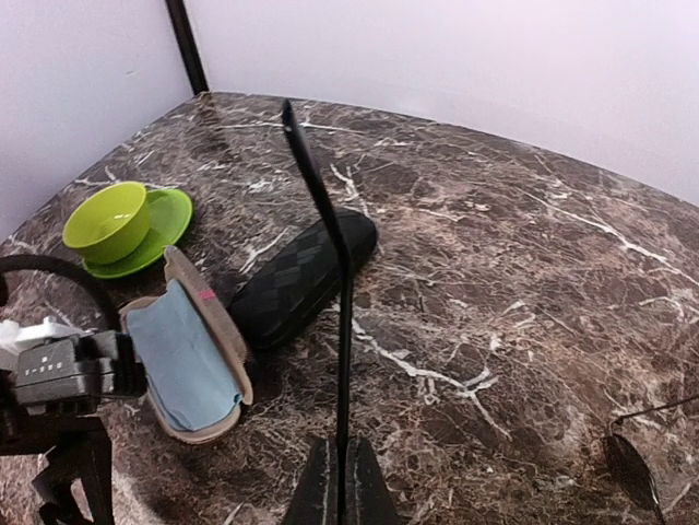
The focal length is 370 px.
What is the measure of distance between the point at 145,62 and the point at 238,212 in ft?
1.726

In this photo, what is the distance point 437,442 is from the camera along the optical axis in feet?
0.743

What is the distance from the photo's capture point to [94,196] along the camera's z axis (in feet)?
1.278

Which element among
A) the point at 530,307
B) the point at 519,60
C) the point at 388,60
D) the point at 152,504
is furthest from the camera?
the point at 388,60

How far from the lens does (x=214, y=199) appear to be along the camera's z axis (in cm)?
44.1

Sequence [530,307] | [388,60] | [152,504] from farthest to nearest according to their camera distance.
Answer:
[388,60], [530,307], [152,504]

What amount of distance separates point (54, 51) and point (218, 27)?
33.5cm

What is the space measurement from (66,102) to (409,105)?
0.625m

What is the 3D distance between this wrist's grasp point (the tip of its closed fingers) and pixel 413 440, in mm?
160

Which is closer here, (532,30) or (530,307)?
(530,307)

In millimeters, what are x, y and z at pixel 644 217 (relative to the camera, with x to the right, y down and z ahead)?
(365, -55, 342)

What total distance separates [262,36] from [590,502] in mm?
788

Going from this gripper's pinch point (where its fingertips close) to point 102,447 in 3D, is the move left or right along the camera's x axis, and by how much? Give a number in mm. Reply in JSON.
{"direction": "left", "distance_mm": 132}

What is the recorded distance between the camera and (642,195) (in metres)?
0.368

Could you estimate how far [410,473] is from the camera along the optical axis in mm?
215

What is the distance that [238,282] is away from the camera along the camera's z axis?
1.129ft

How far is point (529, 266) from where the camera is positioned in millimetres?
317

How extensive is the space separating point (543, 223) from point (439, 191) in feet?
0.394

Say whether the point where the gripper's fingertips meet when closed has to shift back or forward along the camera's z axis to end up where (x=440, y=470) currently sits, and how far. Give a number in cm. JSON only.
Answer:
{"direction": "forward", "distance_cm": 11.9}

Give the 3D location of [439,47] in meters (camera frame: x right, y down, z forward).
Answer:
(0.144, -0.309, 0.464)

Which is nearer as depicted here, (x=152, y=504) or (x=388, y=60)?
(x=152, y=504)

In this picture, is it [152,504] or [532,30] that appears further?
[532,30]

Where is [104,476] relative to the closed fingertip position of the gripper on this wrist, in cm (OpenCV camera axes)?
(-12.7, 6.3, 5.9)

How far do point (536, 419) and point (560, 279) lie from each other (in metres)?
0.139

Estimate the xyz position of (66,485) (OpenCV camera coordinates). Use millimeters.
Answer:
(-161, 130, 153)

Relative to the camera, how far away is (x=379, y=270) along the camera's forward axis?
33.5 cm

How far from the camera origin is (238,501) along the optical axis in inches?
8.29
